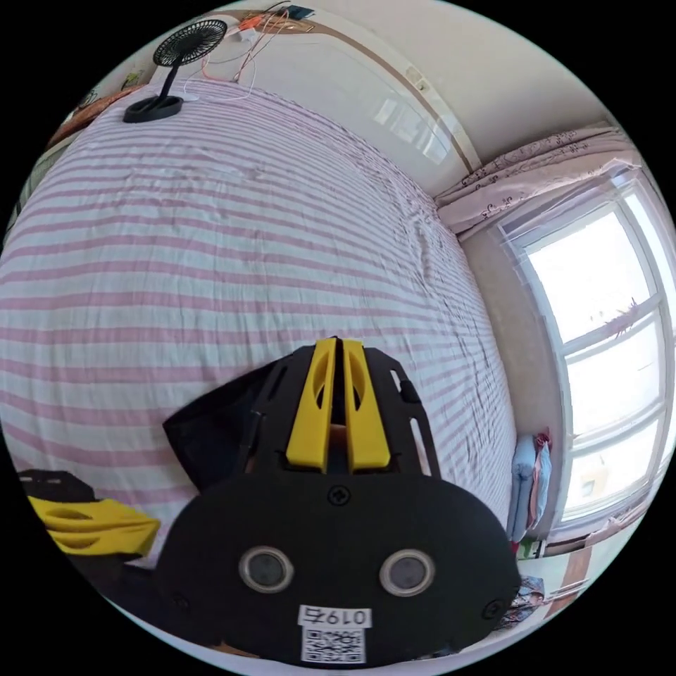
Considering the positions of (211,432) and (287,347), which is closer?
(211,432)

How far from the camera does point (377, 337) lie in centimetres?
29.5

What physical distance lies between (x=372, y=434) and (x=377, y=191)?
68.4cm

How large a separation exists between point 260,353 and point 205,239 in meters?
0.142

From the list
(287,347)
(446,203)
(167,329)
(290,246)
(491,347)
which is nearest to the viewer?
(167,329)

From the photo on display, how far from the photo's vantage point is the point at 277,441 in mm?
62

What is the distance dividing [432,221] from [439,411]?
0.935m

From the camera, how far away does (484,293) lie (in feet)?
3.576

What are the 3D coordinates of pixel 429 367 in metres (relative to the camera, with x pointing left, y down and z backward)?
(-0.174, 0.047, -0.365)

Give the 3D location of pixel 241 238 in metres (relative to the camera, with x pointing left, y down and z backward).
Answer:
(0.117, -0.124, -0.197)

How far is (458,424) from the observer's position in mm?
380

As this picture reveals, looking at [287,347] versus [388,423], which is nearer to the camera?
[388,423]

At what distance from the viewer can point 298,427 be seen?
2.67 inches

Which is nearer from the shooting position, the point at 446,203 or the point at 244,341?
the point at 244,341

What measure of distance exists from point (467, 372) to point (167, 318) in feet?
2.089

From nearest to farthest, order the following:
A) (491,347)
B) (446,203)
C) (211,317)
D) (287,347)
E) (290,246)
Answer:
(211,317) → (287,347) → (290,246) → (491,347) → (446,203)

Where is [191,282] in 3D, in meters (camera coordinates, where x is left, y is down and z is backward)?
(0.143, -0.058, -0.152)

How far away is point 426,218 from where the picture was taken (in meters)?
0.762

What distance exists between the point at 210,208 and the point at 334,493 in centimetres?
29.1

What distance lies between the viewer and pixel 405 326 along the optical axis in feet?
1.156

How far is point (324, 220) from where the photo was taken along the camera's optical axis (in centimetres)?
30.1

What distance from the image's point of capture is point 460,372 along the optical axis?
46.1 cm

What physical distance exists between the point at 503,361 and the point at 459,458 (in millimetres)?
1037
